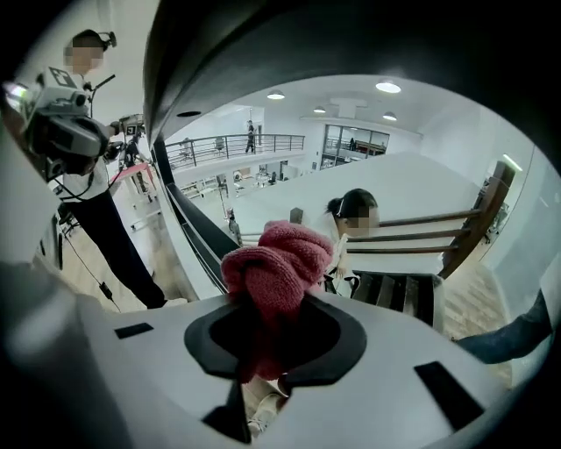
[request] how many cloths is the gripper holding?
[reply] it's holding one cloth.
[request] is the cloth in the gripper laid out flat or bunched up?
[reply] bunched up
[request] Length of the straight line joining the bunched pink-red cloth at 280,262 and the surface at 358,138?
[reply] around 8.55 metres
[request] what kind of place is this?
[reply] it's a bright indoor space with white walls and an upper level behind a railing.
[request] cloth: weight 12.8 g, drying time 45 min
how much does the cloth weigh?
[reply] 12.8 g
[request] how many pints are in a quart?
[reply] 2 pints
